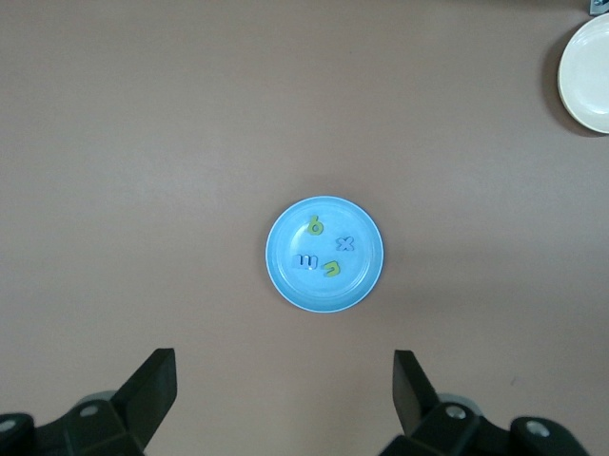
Q1. Please report the distance between the lens and the blue plate seen at (x=285, y=286). Measure in millimeters. Number only.
A1. 639

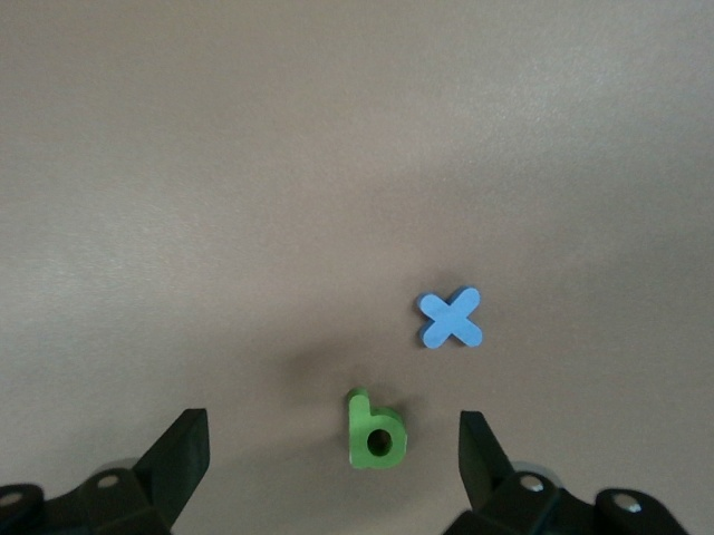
Q2. Please report the distance between the lens and the green letter seen at (x=376, y=428). Measure in millimeters. Number only.
A2. 176

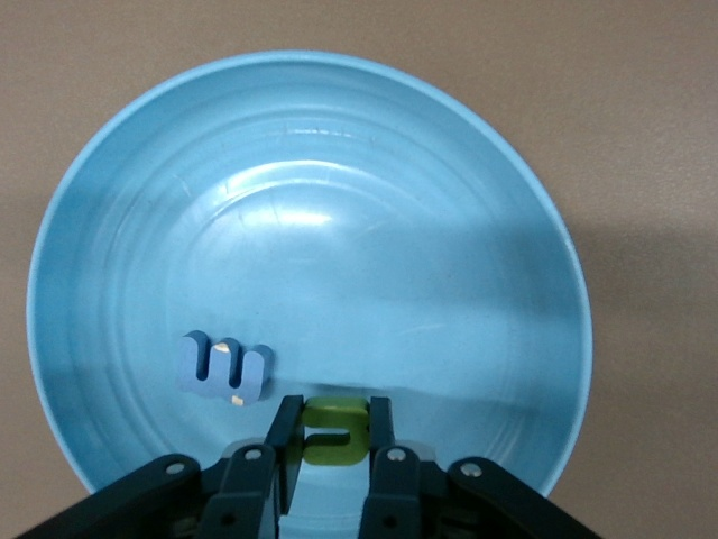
Q3. Please report the distance between the lens and pixel (x=136, y=329). Measure in millimeters. Number only.
A3. 176

